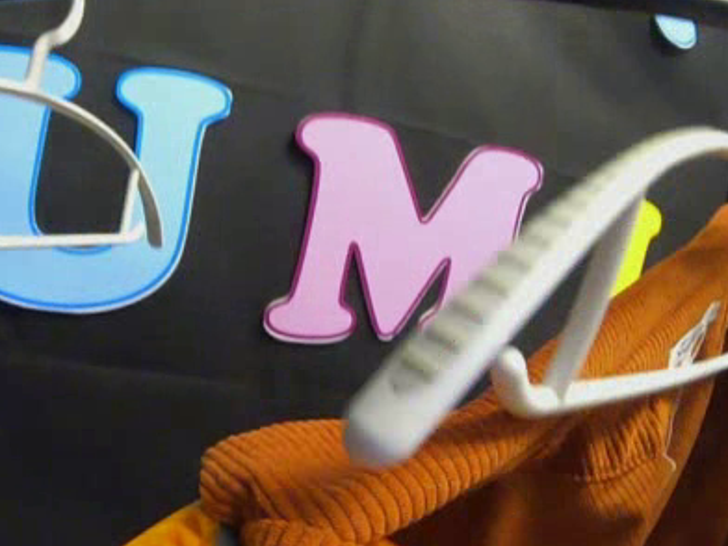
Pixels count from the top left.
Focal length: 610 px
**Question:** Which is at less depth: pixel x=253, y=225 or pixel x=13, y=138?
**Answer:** pixel x=13, y=138

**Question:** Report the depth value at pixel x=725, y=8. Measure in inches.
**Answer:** ~7.9 inches

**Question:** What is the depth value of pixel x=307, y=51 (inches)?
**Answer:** ~25.3 inches

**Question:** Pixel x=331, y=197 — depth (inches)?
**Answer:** ~26.5 inches

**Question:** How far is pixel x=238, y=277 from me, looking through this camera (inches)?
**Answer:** ~25.2 inches

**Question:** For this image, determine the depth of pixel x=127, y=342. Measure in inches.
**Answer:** ~23.3 inches

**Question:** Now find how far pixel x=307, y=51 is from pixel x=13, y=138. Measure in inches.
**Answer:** ~13.8 inches

